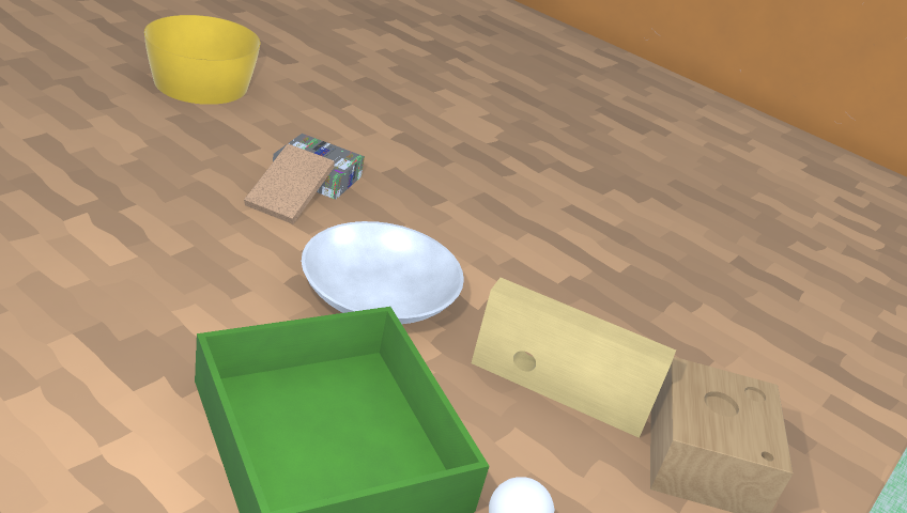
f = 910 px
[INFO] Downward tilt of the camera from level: 34°
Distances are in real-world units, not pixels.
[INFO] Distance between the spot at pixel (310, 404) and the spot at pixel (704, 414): 286mm
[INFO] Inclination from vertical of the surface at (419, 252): 43°
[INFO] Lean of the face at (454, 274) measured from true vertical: 33°
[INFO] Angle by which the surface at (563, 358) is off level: 90°
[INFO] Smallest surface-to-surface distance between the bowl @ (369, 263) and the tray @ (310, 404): 4mm
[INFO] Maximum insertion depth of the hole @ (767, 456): 6mm
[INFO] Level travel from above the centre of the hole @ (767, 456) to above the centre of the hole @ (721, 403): 53mm
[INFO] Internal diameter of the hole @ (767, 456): 9mm
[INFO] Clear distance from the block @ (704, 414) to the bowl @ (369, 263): 177mm
